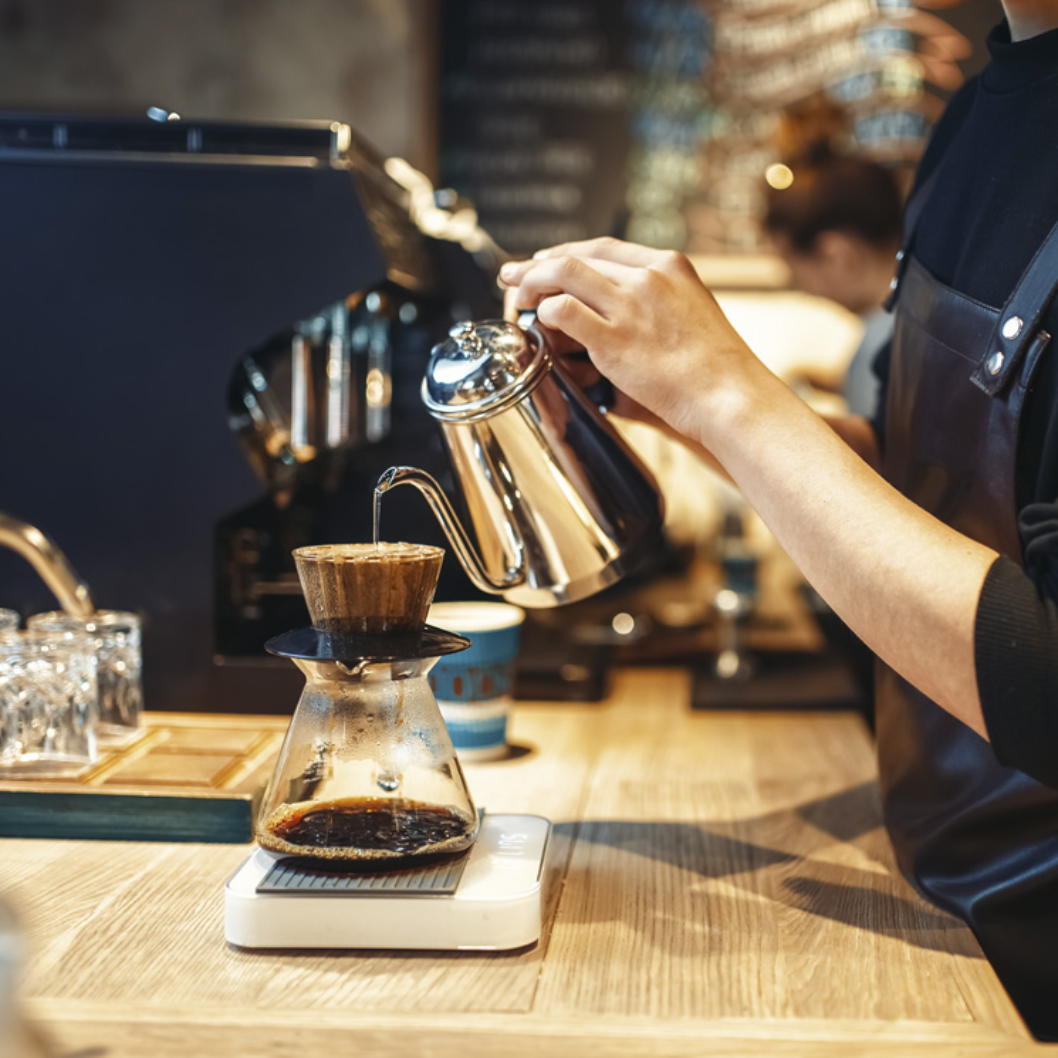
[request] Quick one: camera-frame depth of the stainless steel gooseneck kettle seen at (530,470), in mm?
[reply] 1020
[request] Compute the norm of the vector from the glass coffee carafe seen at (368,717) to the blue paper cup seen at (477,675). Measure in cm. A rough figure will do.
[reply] 29
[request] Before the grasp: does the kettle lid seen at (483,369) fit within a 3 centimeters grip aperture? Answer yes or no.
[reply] no
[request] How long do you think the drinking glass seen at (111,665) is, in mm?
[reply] 76
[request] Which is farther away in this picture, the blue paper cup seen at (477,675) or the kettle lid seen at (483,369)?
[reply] blue paper cup
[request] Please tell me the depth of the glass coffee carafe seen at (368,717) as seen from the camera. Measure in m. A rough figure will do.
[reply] 0.93
